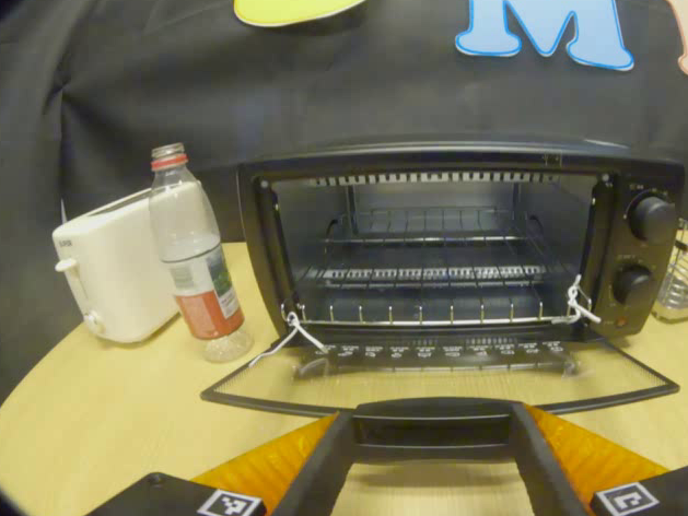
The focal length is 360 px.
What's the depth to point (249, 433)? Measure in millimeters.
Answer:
252 mm
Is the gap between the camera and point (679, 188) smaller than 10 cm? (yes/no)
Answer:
no
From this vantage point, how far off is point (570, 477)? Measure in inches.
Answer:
2.7 in
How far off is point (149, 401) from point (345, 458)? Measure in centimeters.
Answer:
27.4 cm
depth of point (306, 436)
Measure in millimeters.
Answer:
126 mm
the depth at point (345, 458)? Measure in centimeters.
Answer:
12.6 cm
